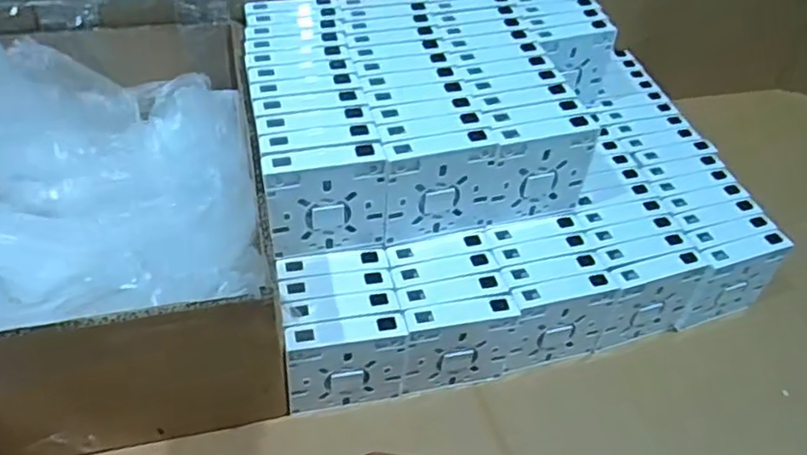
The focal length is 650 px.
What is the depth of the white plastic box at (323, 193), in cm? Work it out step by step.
Opposite edges: (267, 206), (386, 189)
Real size ≈ 8.9 cm
Size in pixels = √((386 - 267)² + (206 - 189)²) = 120 px
Depth = focal length × real size / size in pixels = 650 × 8.9 / 120 = 48.2 cm
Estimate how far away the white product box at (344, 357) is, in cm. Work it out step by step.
Opposite edges: (287, 370), (403, 353)
Real size ≈ 8.7 cm
Size in pixels = √((403 - 287)² + (370 - 353)²) = 117 px
Depth = focal length × real size / size in pixels = 650 × 8.7 / 117 = 48.3 cm
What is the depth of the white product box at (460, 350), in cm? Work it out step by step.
Opposite edges: (401, 390), (510, 298)
Real size ≈ 11.0 cm
Size in pixels = √((510 - 401)² + (390 - 298)²) = 143 px
Depth = focal length × real size / size in pixels = 650 × 11.0 / 143 = 50.0 cm
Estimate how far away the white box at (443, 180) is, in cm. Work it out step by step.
Opposite edges: (387, 173), (503, 173)
Real size ≈ 8.9 cm
Size in pixels = 503 - 387 = 116 px
Depth = focal length × real size / size in pixels = 650 × 8.9 / 116 = 49.9 cm
